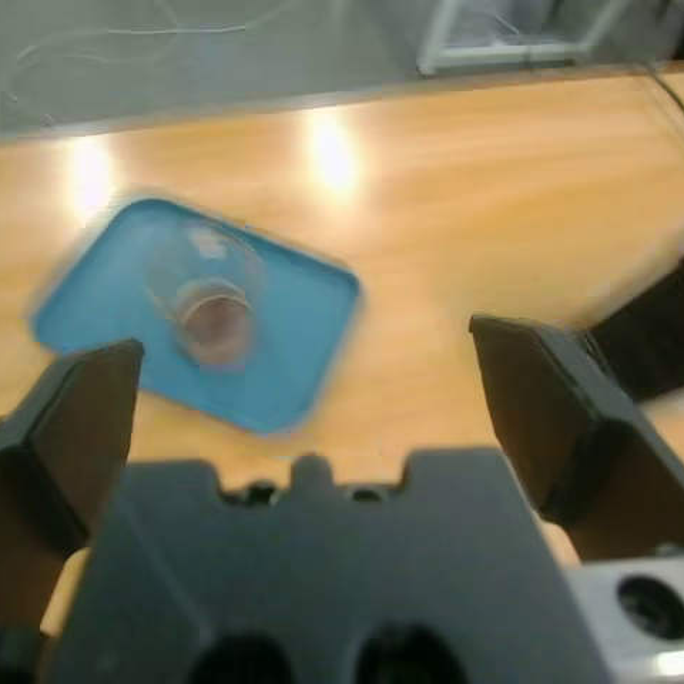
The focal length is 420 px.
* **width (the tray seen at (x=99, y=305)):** 23.2 cm
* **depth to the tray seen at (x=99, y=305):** 34.8 cm
